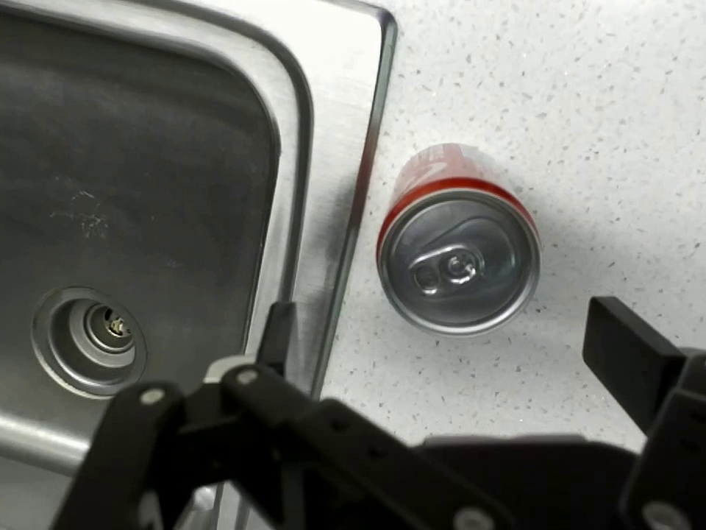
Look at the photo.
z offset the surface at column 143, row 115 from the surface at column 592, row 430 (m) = 0.10
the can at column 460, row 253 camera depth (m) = 0.18
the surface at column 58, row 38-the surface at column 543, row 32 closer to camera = surface at column 543, row 32
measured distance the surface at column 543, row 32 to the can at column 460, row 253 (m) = 0.13
